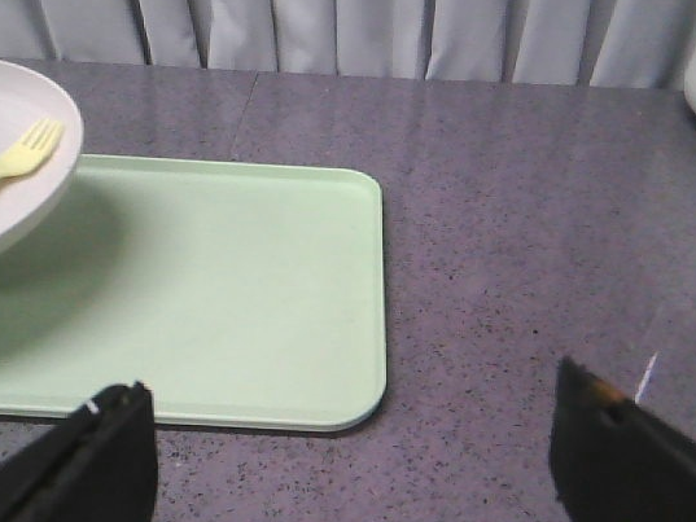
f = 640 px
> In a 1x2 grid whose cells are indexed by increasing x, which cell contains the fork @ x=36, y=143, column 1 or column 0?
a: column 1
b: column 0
b
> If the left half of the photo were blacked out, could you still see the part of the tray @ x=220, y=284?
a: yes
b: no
b
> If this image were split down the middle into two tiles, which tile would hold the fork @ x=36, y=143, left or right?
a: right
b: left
b
